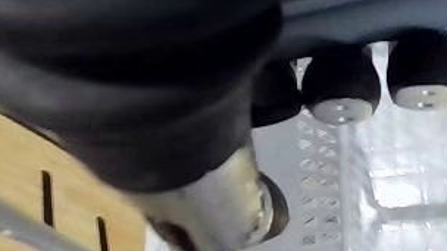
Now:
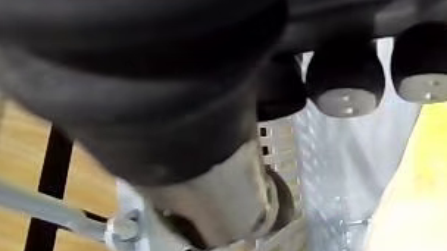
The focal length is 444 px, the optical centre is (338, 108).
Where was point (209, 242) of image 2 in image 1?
on the gripper
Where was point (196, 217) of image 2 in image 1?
on the gripper
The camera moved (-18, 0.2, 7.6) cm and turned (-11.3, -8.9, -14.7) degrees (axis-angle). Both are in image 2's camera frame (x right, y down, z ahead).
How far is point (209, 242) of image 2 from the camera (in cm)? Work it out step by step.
Match in image 1: it moves with the camera, so can't triangulate
Estimated depth ≈ 9.7 cm
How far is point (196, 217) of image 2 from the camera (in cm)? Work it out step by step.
Match in image 1: it moves with the camera, so can't triangulate
Estimated depth ≈ 8.7 cm
